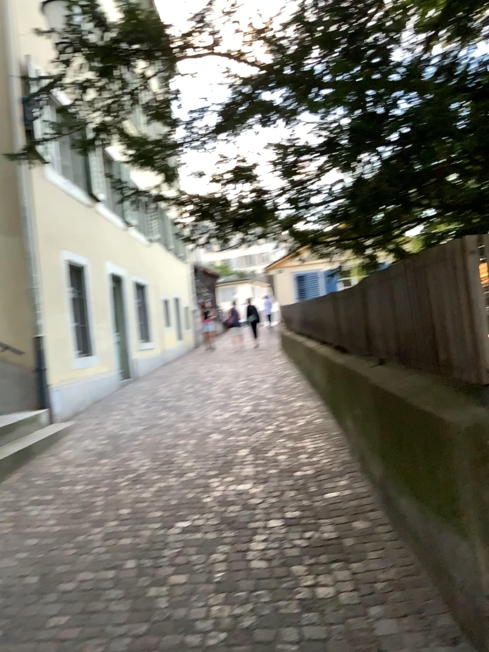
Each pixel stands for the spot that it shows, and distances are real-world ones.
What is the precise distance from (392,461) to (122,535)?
176 cm

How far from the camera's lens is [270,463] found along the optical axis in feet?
15.3

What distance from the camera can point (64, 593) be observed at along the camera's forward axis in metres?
2.78

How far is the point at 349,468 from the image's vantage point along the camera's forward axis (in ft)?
13.9

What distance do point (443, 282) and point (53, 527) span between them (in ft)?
9.52

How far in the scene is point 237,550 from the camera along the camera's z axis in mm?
3150

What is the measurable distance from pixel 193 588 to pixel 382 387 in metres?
1.44

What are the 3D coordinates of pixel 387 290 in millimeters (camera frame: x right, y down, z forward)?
(810, -161, 3074)

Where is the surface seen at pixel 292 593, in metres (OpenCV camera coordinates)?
(0.24, 1.33, 2.65)

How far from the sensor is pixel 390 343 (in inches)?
127

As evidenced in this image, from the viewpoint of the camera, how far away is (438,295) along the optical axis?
2580 millimetres

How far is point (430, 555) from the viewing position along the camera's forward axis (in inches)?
94.1

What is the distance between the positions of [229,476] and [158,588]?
1.67 meters

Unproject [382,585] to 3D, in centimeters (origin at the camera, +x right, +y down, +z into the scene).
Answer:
(67, 129, 263)

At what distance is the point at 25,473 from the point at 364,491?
2868 millimetres

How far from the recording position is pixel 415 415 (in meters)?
2.47

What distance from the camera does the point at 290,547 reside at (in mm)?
3125
